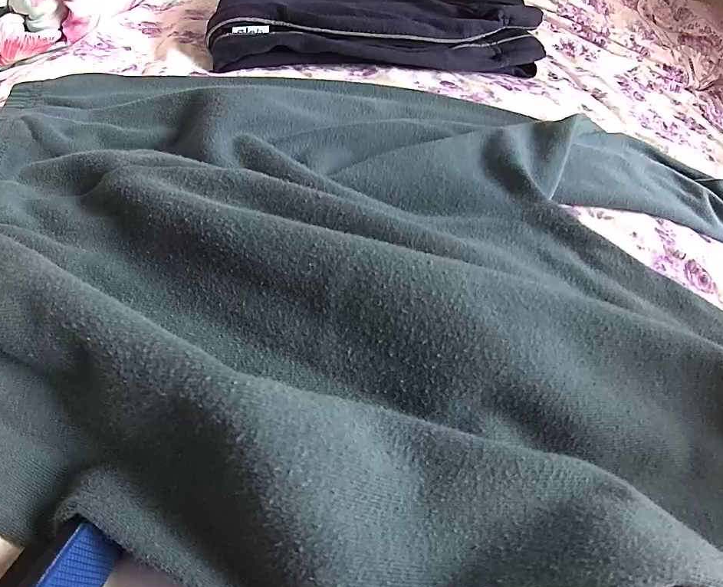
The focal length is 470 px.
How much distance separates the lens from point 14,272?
96 mm

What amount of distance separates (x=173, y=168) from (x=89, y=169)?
3.9cm

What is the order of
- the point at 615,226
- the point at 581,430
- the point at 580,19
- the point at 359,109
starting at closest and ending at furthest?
the point at 581,430
the point at 615,226
the point at 359,109
the point at 580,19

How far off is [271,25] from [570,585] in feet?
1.083

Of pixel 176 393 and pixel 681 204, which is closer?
pixel 176 393

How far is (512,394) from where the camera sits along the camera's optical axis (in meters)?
0.104

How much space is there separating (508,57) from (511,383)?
0.301 metres

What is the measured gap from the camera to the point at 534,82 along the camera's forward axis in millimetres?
331

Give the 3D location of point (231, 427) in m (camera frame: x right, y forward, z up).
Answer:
(-0.023, 0.080, -0.024)

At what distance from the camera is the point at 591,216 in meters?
0.192

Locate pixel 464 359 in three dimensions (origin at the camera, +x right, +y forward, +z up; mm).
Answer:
(24, 107, -15)

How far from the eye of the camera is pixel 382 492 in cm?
8.1

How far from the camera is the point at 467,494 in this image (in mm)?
82

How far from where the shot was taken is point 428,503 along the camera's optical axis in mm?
81

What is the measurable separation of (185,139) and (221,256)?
0.272 ft

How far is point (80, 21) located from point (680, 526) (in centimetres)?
43.4

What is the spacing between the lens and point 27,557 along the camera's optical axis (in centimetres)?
6.3

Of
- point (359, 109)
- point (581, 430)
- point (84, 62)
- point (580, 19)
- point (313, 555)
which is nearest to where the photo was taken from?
point (313, 555)

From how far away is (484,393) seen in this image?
0.104m

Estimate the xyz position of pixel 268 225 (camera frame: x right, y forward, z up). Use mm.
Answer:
(-24, 124, 18)

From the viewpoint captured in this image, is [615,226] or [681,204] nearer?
[615,226]

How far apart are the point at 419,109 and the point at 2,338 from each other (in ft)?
0.691

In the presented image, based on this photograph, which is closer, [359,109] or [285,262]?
[285,262]
